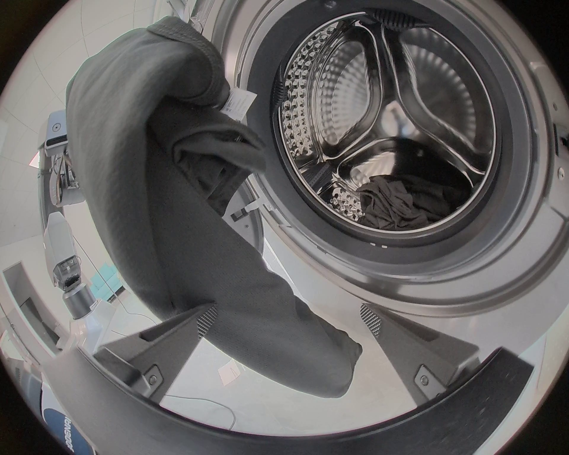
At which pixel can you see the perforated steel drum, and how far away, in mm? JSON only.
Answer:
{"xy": [403, 118], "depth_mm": 235}

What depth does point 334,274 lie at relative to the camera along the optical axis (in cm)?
27.5

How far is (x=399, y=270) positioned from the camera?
15.6cm

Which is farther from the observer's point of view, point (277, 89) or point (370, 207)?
point (370, 207)

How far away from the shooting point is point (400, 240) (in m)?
0.194

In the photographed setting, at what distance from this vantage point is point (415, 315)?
159 millimetres

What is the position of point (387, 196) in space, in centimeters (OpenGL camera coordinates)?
(17.4, 5.2, -23.0)

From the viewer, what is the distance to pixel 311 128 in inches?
16.23

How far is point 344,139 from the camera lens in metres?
0.390

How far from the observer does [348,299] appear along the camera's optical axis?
10.87 inches

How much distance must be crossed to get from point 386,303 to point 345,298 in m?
0.096

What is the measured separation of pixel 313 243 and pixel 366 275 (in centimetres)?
10.4

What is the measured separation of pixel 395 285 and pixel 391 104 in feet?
1.171

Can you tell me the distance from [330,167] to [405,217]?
0.985 ft

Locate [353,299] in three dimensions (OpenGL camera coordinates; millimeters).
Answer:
(129, -136, -260)

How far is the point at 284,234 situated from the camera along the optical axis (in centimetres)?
33.5

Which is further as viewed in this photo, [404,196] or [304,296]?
[304,296]

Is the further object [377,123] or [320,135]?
[320,135]
